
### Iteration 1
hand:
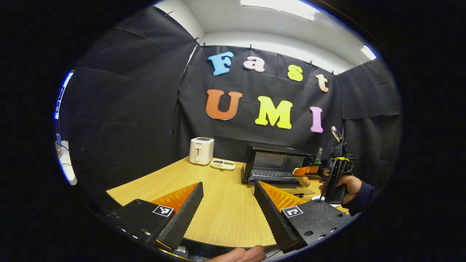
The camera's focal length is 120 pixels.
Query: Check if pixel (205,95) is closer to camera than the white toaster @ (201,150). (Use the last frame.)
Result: No
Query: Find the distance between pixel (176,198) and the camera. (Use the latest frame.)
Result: 90 millimeters

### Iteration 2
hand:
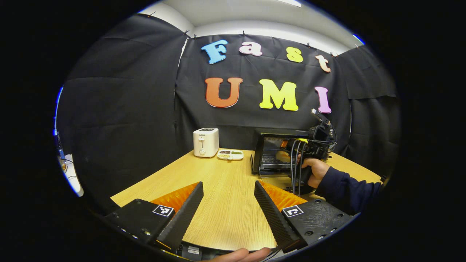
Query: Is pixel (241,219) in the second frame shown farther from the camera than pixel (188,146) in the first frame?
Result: No
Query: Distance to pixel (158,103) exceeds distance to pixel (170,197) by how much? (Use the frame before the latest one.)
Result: 601 millimeters

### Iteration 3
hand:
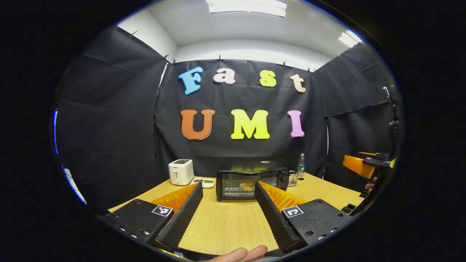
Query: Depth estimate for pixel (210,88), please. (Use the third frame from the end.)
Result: 958 millimeters
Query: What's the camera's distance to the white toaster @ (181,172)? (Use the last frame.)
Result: 591 millimeters
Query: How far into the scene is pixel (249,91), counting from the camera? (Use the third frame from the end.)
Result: 954 millimeters
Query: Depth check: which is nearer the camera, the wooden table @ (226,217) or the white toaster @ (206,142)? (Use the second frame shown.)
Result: The wooden table
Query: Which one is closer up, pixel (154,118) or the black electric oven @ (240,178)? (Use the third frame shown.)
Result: The black electric oven @ (240,178)
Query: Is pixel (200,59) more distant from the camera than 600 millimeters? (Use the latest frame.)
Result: Yes
